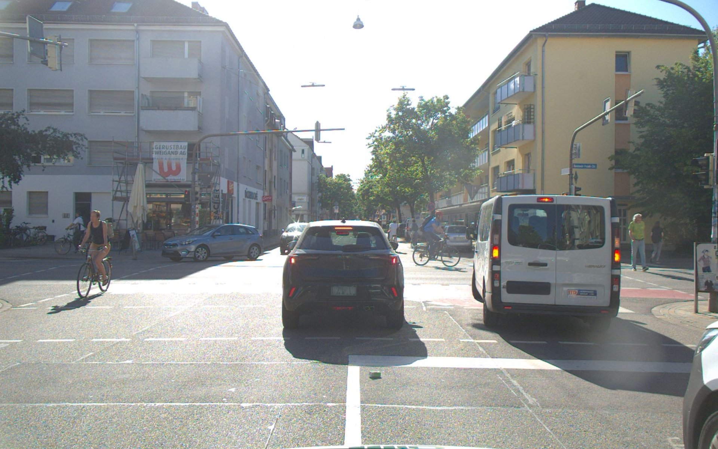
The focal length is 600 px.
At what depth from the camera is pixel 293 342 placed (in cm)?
789

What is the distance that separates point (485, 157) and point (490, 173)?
186cm

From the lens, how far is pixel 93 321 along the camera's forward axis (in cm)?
951

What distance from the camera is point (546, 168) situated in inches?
1399

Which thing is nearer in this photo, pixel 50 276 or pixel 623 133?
pixel 50 276

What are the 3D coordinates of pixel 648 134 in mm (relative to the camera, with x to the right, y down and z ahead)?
(14532, -4188, 30918)

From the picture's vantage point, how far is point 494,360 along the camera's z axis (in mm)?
6862

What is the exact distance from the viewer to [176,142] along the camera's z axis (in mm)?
35144

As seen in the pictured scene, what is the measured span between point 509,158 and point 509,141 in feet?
15.4

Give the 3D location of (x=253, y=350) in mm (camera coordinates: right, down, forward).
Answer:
(-1351, 1498, 7348)

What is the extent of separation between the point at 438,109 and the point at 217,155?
57.1ft

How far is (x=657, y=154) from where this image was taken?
103 feet

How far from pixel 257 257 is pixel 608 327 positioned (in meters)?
18.1

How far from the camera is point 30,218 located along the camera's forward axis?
34.9m

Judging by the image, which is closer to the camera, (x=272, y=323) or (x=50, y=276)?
(x=272, y=323)

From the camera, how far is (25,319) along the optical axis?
32.0 ft

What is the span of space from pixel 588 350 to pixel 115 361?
5638 millimetres

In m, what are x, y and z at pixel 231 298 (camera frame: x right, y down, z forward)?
(-2.70, 1.50, 12.22)

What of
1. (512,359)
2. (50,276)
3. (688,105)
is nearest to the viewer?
(512,359)

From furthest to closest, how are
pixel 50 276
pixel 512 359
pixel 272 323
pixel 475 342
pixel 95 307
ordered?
pixel 50 276, pixel 95 307, pixel 272 323, pixel 475 342, pixel 512 359

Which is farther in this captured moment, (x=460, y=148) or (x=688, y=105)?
(x=460, y=148)

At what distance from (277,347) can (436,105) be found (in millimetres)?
38839

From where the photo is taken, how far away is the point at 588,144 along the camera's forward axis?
35.6 metres
